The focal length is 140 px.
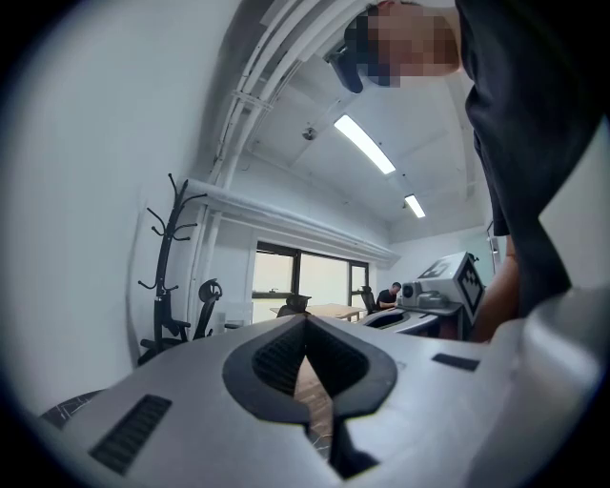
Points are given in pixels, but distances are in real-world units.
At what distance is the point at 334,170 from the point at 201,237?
2.549 m

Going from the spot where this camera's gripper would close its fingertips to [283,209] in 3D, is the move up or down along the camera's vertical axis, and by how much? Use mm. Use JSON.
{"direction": "up", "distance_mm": 512}

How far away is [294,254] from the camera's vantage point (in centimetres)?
280.7

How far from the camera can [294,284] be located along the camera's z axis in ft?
8.912

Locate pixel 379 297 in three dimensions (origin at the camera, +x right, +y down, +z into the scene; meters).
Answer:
(1.623, 1.158, 2.771)

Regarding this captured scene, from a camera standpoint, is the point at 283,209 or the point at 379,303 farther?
the point at 379,303

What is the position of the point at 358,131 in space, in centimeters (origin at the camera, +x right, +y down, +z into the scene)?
(62.5, -130.2, 133.4)

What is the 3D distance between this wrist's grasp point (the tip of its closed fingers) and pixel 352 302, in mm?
3912

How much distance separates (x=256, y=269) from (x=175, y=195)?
5.864ft

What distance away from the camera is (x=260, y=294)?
2.293 metres

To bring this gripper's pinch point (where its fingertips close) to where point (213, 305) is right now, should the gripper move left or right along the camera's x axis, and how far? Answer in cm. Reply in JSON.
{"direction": "left", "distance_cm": 85.4}

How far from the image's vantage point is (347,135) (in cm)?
141.9

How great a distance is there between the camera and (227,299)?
1698 mm

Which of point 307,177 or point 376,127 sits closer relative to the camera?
point 376,127

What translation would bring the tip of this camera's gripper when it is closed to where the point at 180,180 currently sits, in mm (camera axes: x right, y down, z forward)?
(-1277, -707, 1015)

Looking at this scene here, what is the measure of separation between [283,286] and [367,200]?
114.37 inches

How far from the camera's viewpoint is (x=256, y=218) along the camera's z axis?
1899 millimetres

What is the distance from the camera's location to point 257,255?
2.384 metres

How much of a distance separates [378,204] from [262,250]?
318.4cm

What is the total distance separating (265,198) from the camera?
209.3cm

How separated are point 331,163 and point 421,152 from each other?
175.9cm

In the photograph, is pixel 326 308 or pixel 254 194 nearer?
pixel 254 194

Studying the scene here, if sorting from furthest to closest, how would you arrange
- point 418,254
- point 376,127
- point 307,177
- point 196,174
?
1. point 418,254
2. point 307,177
3. point 376,127
4. point 196,174

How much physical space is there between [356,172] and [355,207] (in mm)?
1077

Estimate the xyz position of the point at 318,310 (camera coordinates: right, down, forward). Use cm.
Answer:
(22.9, 105.1, 214.9)

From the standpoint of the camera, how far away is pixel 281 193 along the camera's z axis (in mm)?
2293

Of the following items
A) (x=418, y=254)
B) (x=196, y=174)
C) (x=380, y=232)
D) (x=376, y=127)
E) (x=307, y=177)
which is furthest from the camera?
(x=380, y=232)
